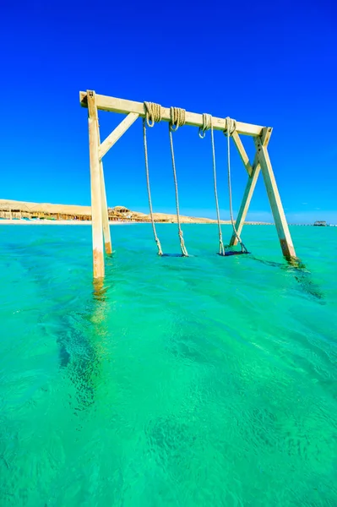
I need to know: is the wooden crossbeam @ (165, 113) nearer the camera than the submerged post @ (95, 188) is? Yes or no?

no

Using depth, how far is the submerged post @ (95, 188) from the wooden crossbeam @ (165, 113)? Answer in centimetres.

They're about 166.5 centimetres apart.

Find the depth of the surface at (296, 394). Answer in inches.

The depth is 64.8 inches.

